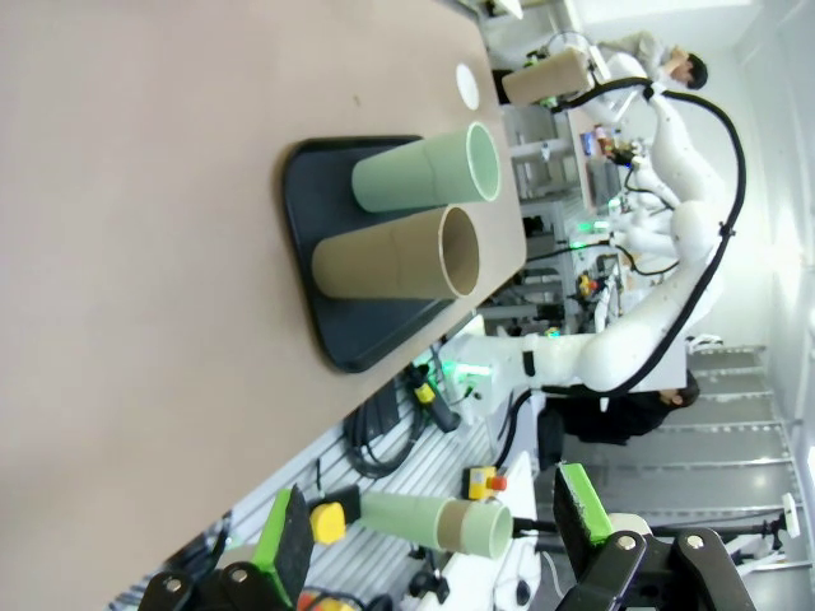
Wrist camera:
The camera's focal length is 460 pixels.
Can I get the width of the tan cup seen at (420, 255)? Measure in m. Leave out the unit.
0.072
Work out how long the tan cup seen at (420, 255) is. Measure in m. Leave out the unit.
0.166
